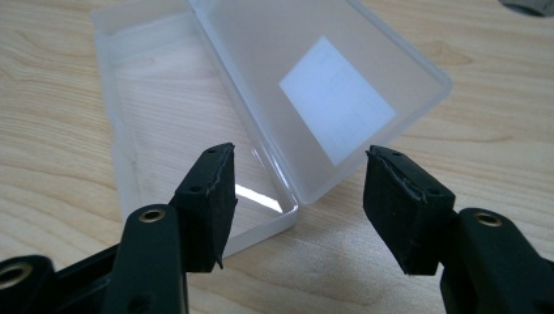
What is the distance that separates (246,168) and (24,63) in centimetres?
19.5

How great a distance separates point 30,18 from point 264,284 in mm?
291

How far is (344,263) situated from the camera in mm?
126

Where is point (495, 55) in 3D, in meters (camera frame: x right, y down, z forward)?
(0.151, -0.069, 0.193)

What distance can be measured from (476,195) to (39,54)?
0.999 feet

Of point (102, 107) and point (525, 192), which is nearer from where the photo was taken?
point (525, 192)

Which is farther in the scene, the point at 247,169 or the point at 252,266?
the point at 247,169

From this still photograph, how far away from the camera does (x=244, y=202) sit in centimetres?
14.5

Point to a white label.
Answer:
(336, 109)

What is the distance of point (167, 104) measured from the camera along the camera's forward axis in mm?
183

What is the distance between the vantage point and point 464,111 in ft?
0.554

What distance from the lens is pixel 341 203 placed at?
141mm

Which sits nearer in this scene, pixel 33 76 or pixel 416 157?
pixel 416 157

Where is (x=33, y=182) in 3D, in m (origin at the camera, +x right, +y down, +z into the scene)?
(-0.134, 0.014, 0.155)

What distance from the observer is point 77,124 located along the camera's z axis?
176 millimetres

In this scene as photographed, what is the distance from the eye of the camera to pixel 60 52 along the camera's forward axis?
0.703 ft

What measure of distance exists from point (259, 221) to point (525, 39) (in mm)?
226

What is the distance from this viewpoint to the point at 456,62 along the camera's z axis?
7.54 inches
